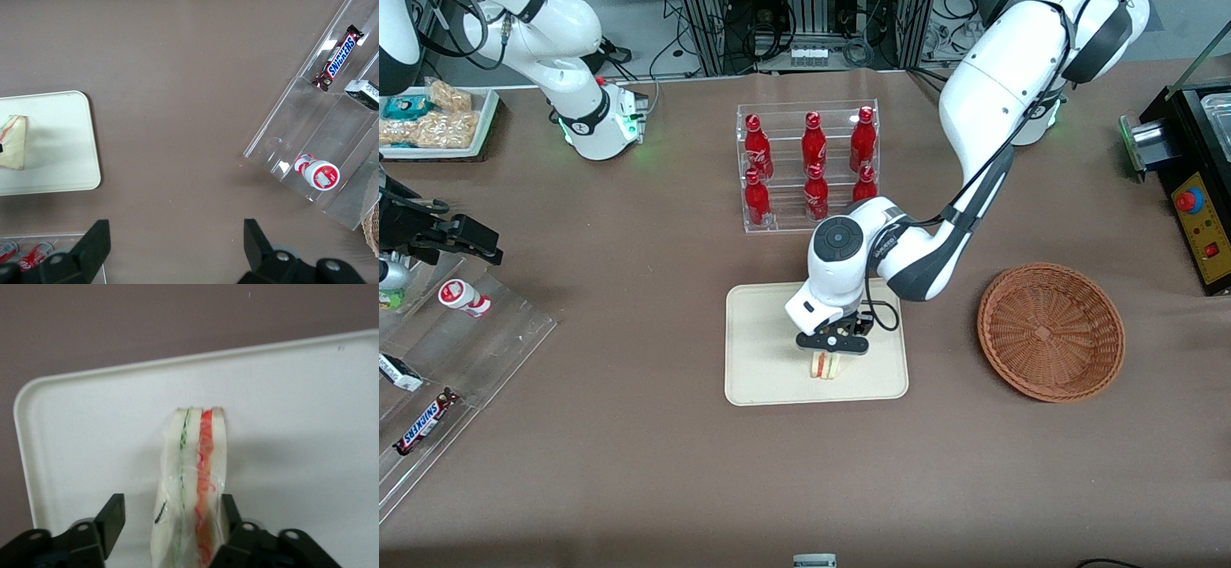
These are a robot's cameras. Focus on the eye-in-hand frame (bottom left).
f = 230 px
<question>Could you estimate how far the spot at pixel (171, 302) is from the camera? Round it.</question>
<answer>23 cm</answer>
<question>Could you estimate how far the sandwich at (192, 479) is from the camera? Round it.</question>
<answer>18 cm</answer>
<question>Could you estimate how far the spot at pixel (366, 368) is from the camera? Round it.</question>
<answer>23 cm</answer>
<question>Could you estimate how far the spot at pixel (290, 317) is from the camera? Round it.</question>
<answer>23 cm</answer>
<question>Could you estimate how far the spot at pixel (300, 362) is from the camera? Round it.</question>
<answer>23 cm</answer>
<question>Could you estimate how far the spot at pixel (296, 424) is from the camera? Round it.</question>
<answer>23 cm</answer>
